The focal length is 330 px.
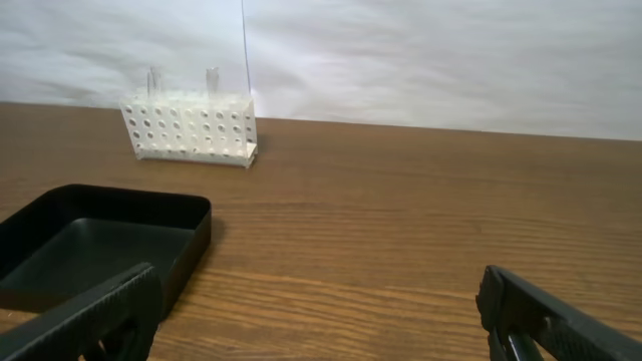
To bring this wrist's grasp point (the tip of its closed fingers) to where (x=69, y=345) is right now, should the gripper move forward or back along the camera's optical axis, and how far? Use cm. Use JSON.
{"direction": "back", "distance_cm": 3.5}

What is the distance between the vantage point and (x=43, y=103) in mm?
680

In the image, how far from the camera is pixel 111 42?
59.3 centimetres

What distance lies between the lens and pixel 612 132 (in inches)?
22.92

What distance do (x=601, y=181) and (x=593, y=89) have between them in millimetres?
182

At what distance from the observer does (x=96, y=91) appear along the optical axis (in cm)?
65.2

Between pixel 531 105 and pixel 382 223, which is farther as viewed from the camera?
pixel 531 105

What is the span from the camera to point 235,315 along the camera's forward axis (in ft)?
0.914

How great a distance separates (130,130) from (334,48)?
34.8cm

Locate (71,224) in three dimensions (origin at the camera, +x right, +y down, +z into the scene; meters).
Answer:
(-0.275, 0.045, 0.362)

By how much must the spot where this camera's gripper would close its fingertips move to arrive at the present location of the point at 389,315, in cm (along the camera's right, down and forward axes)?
(6.0, 8.2, 18.1)

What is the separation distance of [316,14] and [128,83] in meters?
0.388

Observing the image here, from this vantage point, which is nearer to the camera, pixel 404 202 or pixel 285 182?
pixel 404 202

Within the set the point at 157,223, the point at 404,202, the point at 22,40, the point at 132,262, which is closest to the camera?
the point at 132,262

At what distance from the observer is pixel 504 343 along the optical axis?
0.086 meters

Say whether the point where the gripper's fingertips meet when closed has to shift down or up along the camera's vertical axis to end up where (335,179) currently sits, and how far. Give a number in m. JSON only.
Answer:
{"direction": "up", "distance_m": 0.036}

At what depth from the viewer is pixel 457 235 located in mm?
368

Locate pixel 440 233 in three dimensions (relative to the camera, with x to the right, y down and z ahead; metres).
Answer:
(0.137, 0.056, 0.371)

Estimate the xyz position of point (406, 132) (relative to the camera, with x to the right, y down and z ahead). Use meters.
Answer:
(0.158, -0.092, 0.595)

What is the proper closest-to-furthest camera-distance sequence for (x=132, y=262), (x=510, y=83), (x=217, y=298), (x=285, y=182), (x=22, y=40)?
(x=217, y=298), (x=132, y=262), (x=285, y=182), (x=510, y=83), (x=22, y=40)

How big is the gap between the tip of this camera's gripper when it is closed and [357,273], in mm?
230

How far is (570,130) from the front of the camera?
0.589 metres

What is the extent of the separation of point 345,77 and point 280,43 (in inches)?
5.02

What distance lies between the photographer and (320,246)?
351 mm

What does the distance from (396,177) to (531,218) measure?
6.72 inches

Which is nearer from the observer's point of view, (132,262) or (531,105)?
(132,262)

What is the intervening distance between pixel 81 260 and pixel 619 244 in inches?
22.32
